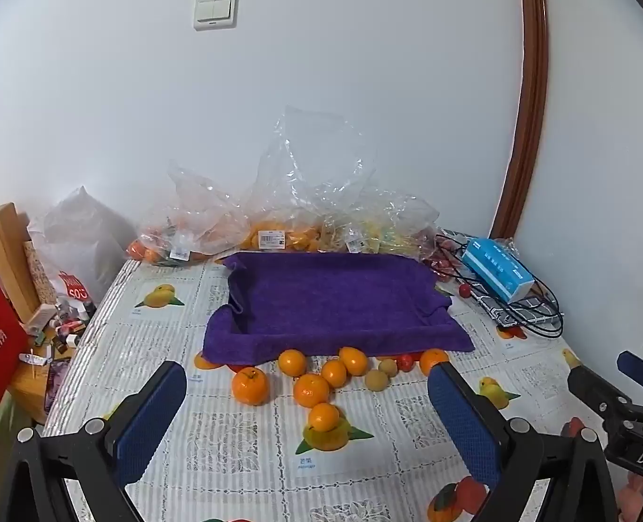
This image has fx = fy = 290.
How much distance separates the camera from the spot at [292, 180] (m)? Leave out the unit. 0.42
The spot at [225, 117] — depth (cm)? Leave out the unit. 54
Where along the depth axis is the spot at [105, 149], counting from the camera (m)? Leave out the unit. 0.51
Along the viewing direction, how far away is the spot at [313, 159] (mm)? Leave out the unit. 474
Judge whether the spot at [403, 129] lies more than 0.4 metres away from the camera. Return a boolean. true
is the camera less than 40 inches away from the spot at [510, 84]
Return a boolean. true
